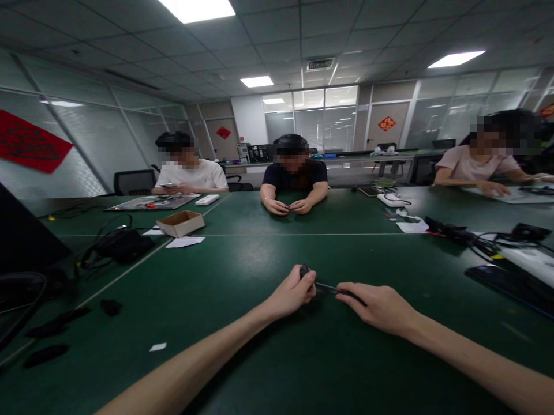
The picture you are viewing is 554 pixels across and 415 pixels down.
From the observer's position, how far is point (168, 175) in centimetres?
142.9

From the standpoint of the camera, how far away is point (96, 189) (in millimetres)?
3371

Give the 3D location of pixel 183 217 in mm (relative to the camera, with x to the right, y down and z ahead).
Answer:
(-377, 52, 742)

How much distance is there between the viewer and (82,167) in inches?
125.65

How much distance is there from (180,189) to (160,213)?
0.283 m

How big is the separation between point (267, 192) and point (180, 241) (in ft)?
1.621

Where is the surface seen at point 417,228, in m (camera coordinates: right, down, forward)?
(0.480, 0.094, 0.588)

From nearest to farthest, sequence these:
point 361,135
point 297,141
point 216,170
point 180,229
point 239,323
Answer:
1. point 239,323
2. point 180,229
3. point 297,141
4. point 216,170
5. point 361,135

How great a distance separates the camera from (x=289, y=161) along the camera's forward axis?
96.8 centimetres

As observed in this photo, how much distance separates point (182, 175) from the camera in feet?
4.671

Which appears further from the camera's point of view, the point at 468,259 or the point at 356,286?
the point at 468,259

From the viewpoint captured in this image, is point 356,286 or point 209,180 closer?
point 356,286

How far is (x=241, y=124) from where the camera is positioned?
16.638ft

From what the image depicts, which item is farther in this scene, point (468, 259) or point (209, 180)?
point (209, 180)

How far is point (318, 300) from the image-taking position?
0.344 m

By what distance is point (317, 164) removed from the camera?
1047 mm

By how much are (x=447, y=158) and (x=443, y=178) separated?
17.0cm

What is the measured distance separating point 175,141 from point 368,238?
1408 mm

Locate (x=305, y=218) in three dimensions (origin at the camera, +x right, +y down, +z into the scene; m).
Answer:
(0.119, 0.060, 0.743)

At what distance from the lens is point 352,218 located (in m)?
0.699

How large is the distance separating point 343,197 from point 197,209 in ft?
2.555

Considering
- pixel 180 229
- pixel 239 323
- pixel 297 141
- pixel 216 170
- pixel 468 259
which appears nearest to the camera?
pixel 239 323

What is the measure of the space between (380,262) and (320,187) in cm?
60.6
